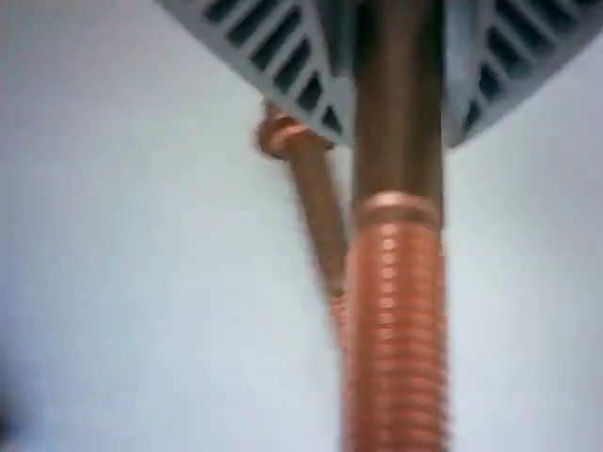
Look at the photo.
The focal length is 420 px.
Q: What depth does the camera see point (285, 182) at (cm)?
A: 22.5 cm
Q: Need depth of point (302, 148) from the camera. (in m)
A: 0.202 m
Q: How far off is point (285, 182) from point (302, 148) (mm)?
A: 28 mm
